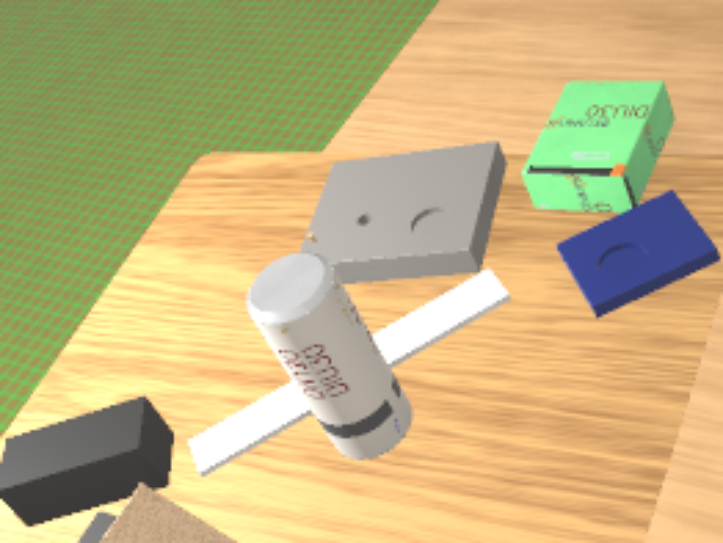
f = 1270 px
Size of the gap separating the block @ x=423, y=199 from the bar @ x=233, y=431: 0.6 centimetres
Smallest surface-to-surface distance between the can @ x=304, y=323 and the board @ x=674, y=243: 12.6 centimetres
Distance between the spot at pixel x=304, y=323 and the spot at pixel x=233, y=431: 16.5 centimetres
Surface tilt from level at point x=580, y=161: 3°
